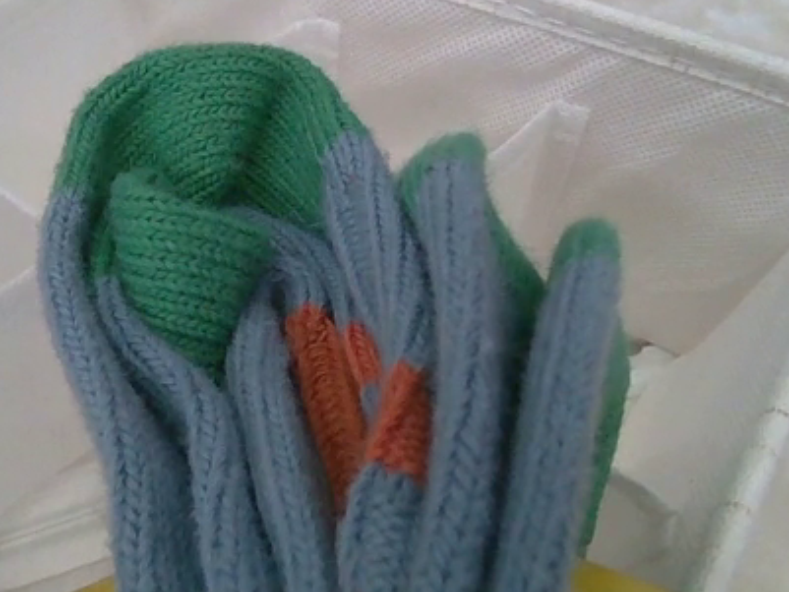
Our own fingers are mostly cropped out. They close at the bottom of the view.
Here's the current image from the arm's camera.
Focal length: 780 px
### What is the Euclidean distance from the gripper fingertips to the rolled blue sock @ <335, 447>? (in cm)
roughly 2.9cm

